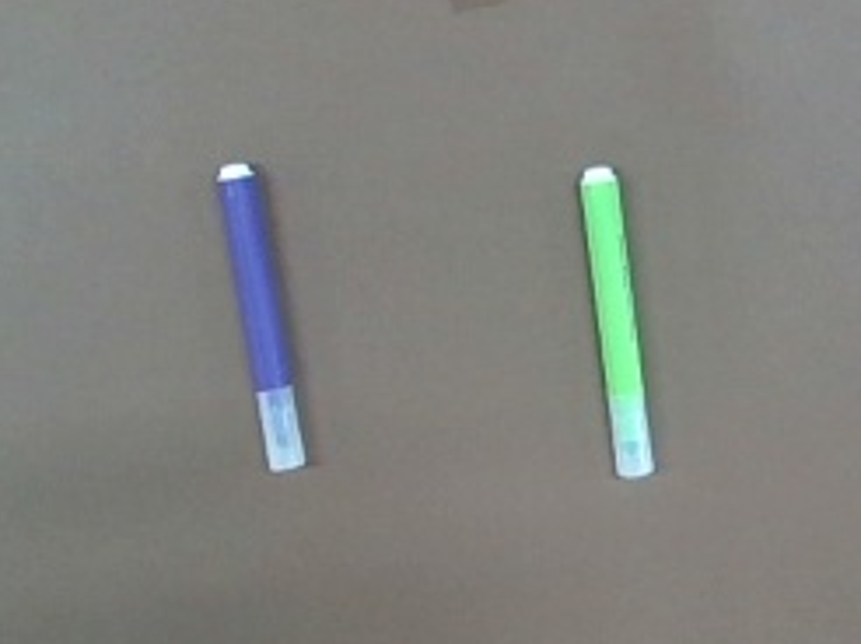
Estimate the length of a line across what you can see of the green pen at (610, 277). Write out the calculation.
True size ~ 13.5 cm
Endpoints: (597, 166), (636, 478)
Size in the image = sqrt((636 - 597)**2 + (478 - 166)**2) = 314 px
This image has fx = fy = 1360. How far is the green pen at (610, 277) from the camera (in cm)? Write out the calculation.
Distance from the camera = focal length * true size / size in the image = 1360 * 13.5 / 314 = 58.5 cm
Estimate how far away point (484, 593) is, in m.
0.593
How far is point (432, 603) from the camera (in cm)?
59.4
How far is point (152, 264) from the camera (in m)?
0.586
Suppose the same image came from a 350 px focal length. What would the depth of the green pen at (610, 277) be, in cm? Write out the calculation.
Distance from the camera = focal length * true size / size in the image = 350 * 13.5 / 314 = 15.0 cm
